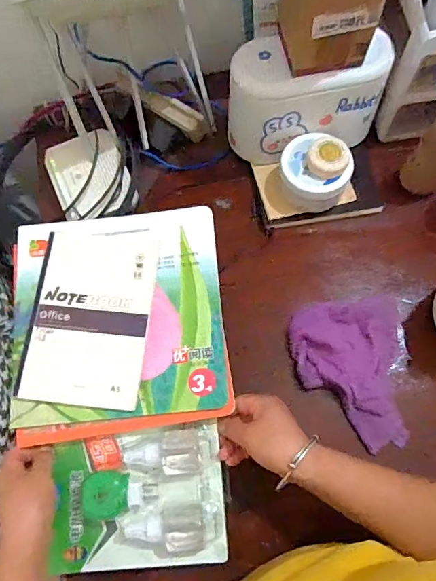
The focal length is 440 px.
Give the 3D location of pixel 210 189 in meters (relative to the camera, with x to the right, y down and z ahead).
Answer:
(-0.011, -0.149, 0.660)

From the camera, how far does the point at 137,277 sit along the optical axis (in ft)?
1.72

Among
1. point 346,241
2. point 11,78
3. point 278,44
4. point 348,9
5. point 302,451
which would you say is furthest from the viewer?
point 11,78

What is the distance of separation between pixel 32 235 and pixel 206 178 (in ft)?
0.85

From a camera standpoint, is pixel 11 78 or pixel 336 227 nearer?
pixel 336 227

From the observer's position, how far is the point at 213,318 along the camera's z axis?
1.641 feet

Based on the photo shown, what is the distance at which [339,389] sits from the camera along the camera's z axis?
532 millimetres

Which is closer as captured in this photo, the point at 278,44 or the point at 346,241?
the point at 278,44

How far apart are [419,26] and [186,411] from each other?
1.700 ft

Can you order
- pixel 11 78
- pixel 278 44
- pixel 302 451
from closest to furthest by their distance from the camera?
pixel 302 451
pixel 278 44
pixel 11 78

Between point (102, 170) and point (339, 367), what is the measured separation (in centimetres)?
42.6

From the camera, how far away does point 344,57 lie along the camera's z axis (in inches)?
20.38

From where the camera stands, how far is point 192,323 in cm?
50.9

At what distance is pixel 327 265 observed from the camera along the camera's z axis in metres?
0.62

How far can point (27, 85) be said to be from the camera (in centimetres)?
71.3

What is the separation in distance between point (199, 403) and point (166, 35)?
1.612 feet

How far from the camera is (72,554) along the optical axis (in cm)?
46.3

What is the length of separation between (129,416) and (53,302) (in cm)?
16.3

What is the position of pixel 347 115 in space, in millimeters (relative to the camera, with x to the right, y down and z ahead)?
(170, -230, 587)

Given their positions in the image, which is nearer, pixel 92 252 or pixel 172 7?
pixel 92 252

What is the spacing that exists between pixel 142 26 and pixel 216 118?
6.21 inches

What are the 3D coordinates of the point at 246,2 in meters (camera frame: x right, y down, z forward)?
(0.038, -0.377, 0.588)

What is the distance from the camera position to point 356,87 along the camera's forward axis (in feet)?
1.82
